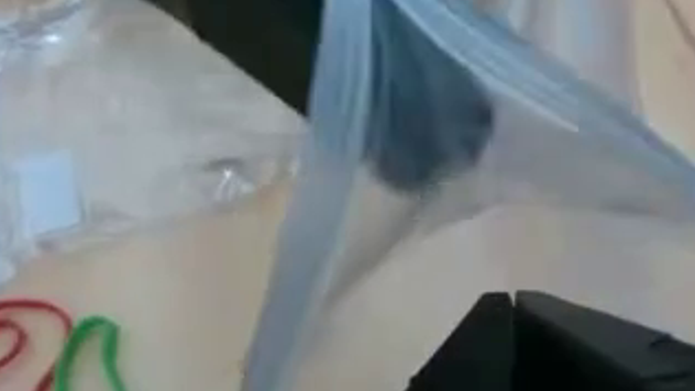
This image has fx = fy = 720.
**Give the depth of the surface at (682,280) relative to the camera.**
around 25.1 centimetres

**Give me the depth of the surface at (634,99).**
around 30.8 centimetres

**distance the surface at (201,135) and the surface at (482,222)**
around 13.0 centimetres

**Which sits closer to the camera, the surface at (201,135) or the surface at (482,222), in this frame?**
the surface at (482,222)

**Is the gap between the camera and the surface at (647,3) smaller than 10 centimetres? True or false?**
false

**How far are the surface at (682,280) and the surface at (218,240) from each other?**
around 17.9 centimetres

